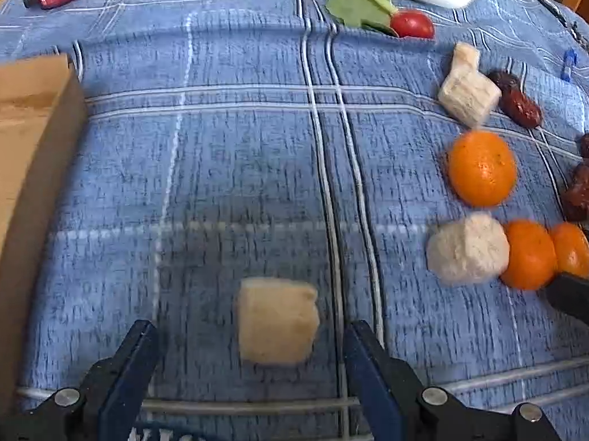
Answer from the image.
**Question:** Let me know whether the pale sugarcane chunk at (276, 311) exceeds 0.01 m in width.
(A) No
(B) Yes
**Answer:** (B) Yes

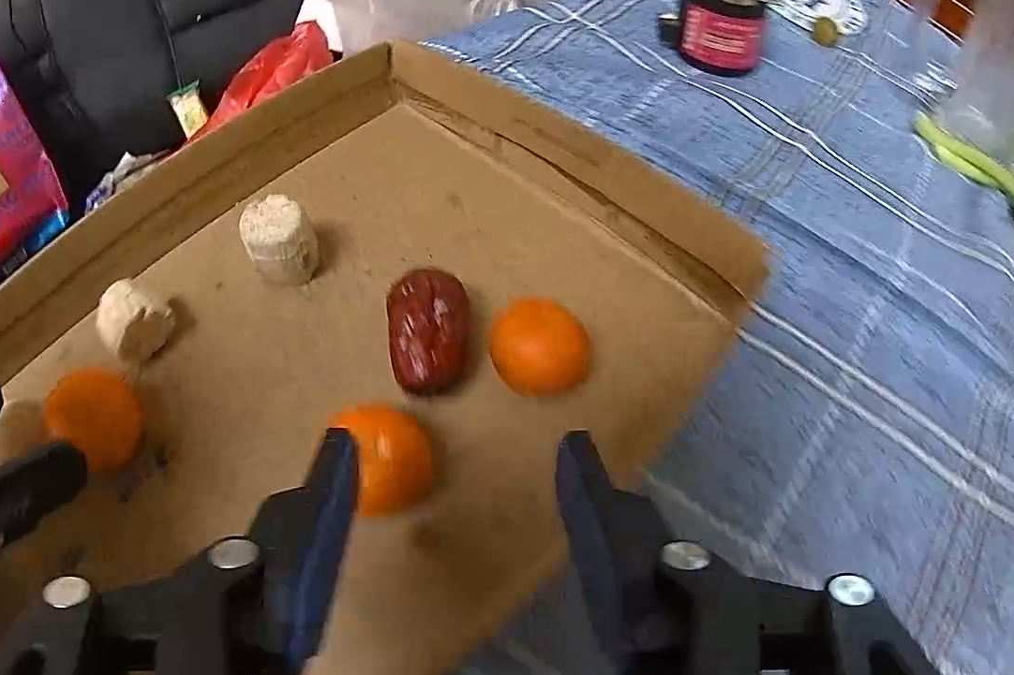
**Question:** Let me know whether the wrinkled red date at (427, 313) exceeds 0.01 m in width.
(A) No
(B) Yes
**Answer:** (B) Yes

